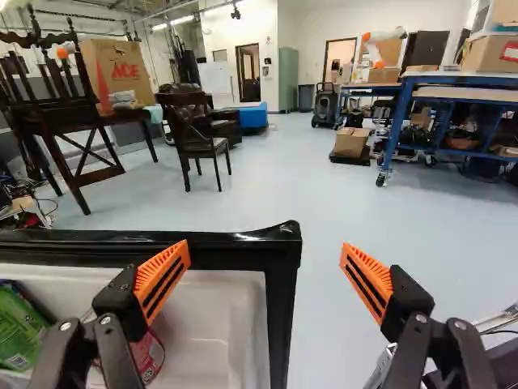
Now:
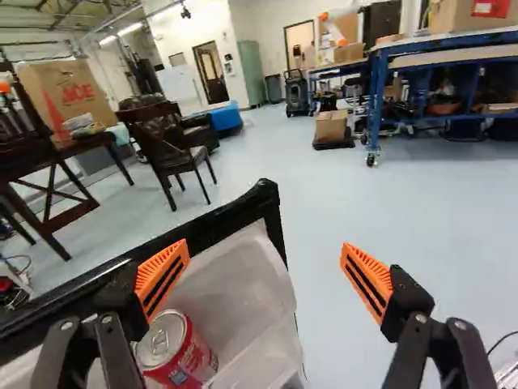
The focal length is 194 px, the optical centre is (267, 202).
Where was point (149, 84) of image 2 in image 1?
[189, 74]
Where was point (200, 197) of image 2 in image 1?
[213, 184]
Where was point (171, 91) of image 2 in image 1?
[208, 83]
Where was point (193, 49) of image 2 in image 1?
[237, 48]
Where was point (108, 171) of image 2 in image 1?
[139, 145]
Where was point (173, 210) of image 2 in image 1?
[187, 190]
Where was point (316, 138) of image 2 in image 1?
[333, 150]
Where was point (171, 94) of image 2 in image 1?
[208, 87]
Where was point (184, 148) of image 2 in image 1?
[209, 137]
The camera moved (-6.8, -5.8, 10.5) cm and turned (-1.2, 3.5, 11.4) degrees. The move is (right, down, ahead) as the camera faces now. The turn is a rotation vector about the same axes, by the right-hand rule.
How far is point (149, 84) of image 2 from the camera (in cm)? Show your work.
Same point in image 1: (189, 74)
Lens distortion: small
With the camera's turn undone = (189, 74) rotated by (1.2, -3.5, -11.4) degrees = (148, 84)
Parallax in x = 148 − 149 = -1 px, too small to triangulate
Depth ≈ 346.4 cm
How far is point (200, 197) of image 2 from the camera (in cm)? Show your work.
Same point in image 1: (213, 184)
Lens distortion: small
With the camera's turn undone = (213, 184) rotated by (1.2, -3.5, -11.4) degrees = (197, 192)
Parallax in y = 192 − 197 = -5 px, too small to triangulate
Depth ≈ 200.2 cm
